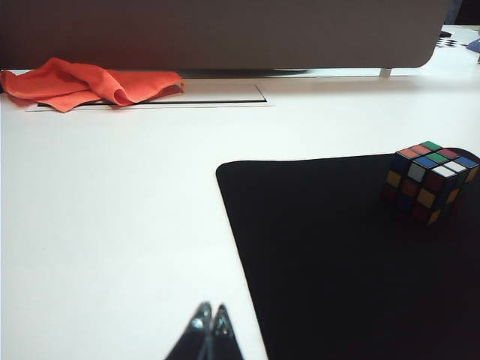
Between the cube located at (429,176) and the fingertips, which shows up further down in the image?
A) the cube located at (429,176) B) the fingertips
B

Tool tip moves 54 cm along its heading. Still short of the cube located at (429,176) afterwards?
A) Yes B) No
B

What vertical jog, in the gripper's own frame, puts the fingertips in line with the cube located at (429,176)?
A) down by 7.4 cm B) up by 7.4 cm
A

